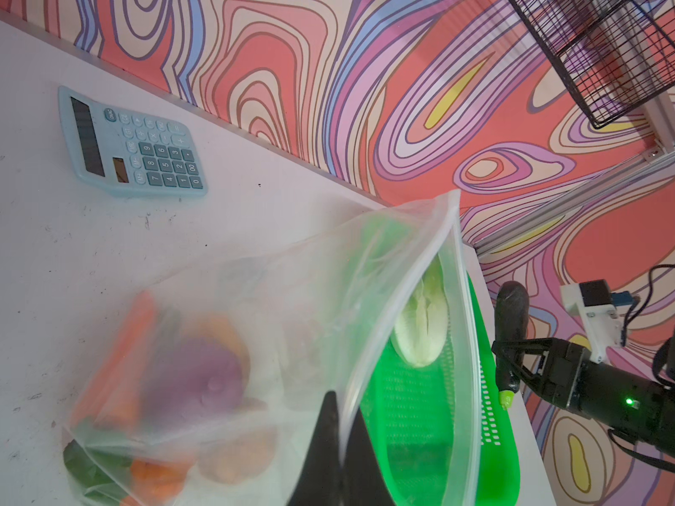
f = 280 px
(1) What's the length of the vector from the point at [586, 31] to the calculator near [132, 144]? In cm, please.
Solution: roughly 63.8 centimetres
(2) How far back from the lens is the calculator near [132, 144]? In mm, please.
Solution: roughly 351 millimetres
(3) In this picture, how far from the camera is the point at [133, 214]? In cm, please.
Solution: roughly 34.3 centimetres
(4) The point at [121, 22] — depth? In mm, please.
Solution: roughly 391 millimetres
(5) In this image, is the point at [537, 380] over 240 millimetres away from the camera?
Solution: yes
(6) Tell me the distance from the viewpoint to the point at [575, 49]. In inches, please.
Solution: roughly 16.5 inches
